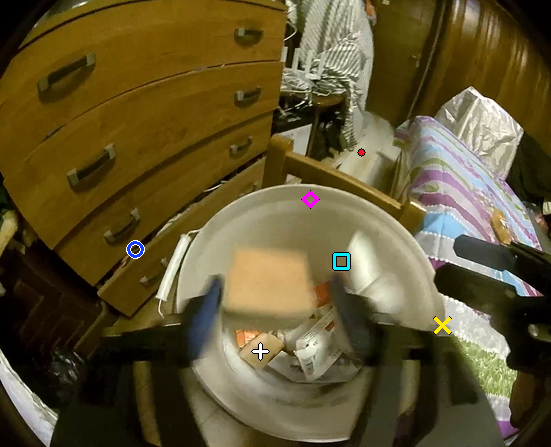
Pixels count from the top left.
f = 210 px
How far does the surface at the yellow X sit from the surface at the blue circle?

Roughly 63.5 cm

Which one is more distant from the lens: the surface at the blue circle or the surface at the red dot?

The surface at the red dot

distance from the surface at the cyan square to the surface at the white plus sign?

Roughly 16.6 cm

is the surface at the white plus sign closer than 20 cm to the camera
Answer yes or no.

No

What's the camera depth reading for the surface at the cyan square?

Roughly 28.0 cm

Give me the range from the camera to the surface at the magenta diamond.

Roughly 23.9 cm

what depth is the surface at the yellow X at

Roughly 13.6 cm

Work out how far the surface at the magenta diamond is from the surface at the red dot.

Roughly 140.1 cm

